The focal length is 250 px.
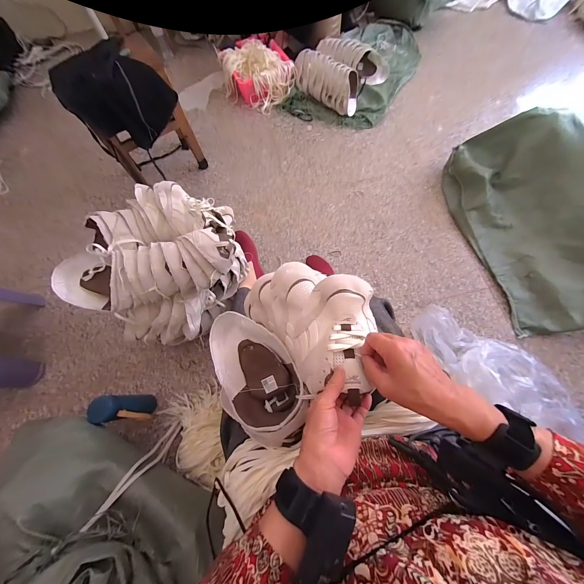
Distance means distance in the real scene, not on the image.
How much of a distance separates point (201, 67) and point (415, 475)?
2279 millimetres

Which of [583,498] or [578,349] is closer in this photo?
[583,498]

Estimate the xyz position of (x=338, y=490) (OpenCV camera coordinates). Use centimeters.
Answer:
(5.1, 21.4, 26.9)

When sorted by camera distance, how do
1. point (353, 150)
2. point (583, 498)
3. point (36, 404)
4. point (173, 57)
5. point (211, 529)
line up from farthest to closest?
point (173, 57), point (353, 150), point (36, 404), point (211, 529), point (583, 498)

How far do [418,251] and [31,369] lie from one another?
4.733 feet

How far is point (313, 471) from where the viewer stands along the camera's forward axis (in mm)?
270

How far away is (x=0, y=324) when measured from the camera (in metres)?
0.80

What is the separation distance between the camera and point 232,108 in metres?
1.31

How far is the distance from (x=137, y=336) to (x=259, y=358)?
0.47 meters

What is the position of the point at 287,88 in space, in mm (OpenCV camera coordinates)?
(-23, -1046, 1282)

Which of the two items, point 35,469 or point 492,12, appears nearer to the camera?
point 35,469

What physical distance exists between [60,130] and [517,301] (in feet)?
7.17

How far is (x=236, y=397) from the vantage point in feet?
1.47

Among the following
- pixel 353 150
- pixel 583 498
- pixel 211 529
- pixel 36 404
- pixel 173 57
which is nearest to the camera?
pixel 583 498

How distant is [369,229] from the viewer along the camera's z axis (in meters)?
1.03

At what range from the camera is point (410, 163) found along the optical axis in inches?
45.26

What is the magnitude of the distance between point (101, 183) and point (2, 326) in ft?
2.25

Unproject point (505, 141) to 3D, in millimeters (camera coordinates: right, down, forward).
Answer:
(834, -588, 976)

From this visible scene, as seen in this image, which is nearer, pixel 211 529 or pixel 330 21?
pixel 211 529

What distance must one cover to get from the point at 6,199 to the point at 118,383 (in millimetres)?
1030

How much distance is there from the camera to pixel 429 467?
0.29 metres

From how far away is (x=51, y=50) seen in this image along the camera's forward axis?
1524 mm

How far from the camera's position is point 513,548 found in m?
0.20
